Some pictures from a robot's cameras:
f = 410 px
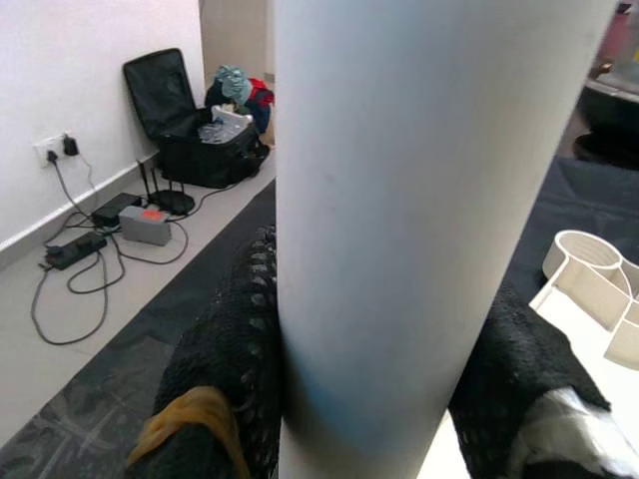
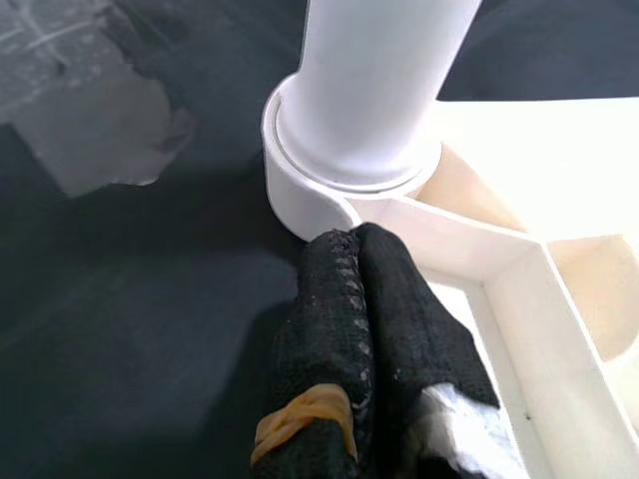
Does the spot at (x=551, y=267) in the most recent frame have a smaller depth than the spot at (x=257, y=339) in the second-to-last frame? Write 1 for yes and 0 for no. 0
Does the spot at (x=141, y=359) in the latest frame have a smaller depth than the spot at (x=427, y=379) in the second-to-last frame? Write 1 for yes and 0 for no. 0
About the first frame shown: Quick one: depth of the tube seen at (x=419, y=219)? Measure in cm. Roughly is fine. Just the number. 5
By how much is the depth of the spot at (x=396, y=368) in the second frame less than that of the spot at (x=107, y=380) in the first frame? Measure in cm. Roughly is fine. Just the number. 17
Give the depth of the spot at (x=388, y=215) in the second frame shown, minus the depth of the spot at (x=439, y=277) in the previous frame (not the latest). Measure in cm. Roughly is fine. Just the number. 11
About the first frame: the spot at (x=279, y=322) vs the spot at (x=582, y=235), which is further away spot at (x=582, y=235)
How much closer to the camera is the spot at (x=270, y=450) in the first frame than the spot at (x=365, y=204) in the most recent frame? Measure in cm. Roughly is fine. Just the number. 9
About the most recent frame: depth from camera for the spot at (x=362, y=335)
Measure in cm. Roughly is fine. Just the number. 6
